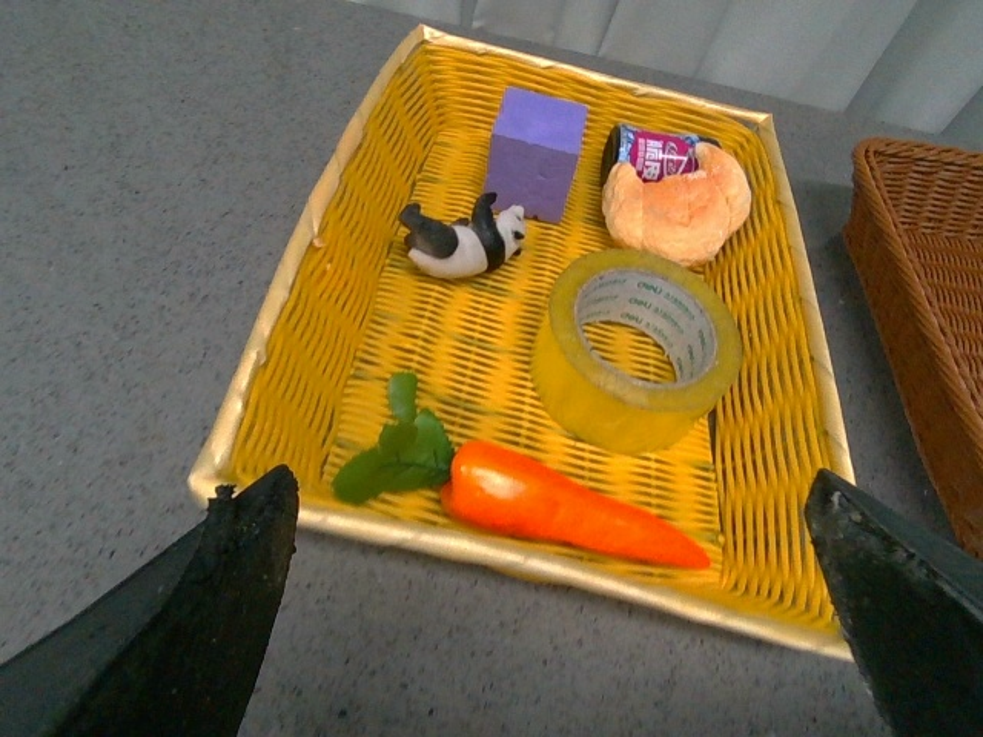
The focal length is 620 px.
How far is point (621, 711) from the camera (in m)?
0.271
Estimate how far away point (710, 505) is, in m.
0.333
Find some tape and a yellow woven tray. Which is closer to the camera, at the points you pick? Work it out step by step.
Tape: at (608, 407), depth: about 30.6 cm
Yellow woven tray: at (349, 318), depth: about 33.7 cm
Compare the depths: 30.6 < 33.7
Answer: tape
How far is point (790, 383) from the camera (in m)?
0.332
